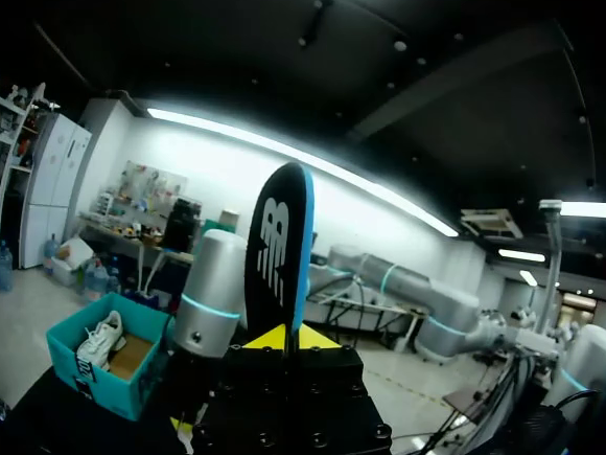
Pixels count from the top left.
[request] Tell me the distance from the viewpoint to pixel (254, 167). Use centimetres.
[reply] 319.0 centimetres
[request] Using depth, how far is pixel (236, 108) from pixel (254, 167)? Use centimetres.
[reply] 95.7 centimetres
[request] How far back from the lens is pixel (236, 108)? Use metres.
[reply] 2.725 metres
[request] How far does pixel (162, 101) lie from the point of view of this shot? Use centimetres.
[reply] 234.1 centimetres
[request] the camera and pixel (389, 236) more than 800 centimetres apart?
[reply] no
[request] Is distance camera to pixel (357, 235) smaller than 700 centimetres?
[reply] yes
